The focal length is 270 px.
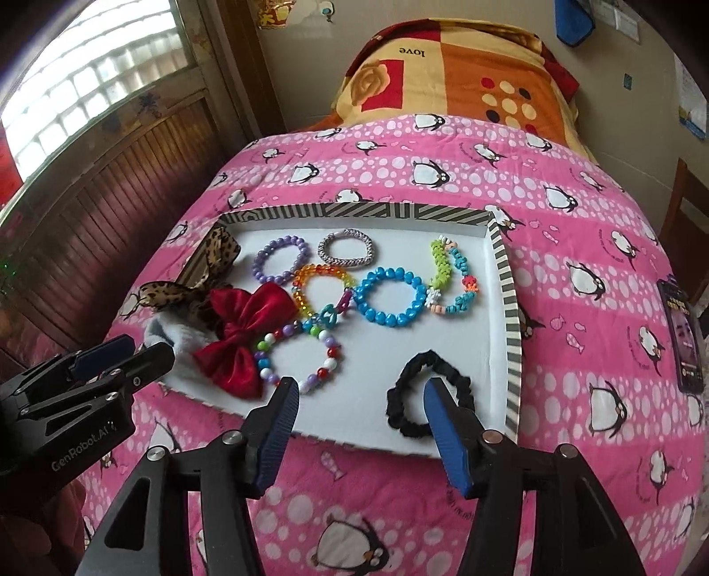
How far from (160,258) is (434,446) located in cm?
43.4

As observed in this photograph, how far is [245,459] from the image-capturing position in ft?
0.229

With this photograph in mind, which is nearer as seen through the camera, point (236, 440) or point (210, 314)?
point (236, 440)

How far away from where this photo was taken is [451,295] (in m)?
0.235

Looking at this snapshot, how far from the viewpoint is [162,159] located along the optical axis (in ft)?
1.360

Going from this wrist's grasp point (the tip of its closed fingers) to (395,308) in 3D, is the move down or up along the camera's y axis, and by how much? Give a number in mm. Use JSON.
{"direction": "up", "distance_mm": 42}

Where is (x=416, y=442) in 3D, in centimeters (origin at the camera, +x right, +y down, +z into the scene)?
(4.1, 8.9, 17.2)

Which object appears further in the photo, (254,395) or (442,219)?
(442,219)

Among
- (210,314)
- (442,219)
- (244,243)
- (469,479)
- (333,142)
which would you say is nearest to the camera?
(469,479)

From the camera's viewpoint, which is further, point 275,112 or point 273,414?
point 275,112

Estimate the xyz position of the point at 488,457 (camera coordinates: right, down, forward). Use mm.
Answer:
(40, 44, 68)

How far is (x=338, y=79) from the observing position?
0.548 m

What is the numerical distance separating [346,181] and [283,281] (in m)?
0.188

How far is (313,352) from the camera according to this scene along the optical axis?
0.735 ft

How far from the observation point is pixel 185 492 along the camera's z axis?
0.199 ft

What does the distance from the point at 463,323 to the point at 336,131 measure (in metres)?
0.433

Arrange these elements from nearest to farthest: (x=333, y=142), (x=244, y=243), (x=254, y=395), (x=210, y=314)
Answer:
(x=254, y=395), (x=210, y=314), (x=244, y=243), (x=333, y=142)

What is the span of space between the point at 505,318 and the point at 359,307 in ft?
0.402

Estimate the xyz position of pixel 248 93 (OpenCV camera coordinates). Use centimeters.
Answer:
(-30.2, -61.7, 53.3)

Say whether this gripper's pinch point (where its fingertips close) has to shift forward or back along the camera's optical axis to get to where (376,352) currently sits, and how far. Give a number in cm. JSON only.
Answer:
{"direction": "forward", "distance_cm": 8.7}

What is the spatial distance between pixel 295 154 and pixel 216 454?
48.9cm

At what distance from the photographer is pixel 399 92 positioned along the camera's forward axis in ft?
1.283

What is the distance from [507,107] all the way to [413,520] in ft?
2.023

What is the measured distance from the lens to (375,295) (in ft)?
0.809

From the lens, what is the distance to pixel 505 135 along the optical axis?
32.8cm

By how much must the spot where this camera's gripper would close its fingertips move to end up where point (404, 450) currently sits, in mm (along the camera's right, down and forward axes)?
(32, 58, 42)

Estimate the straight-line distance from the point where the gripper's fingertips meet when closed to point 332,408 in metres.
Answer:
0.078
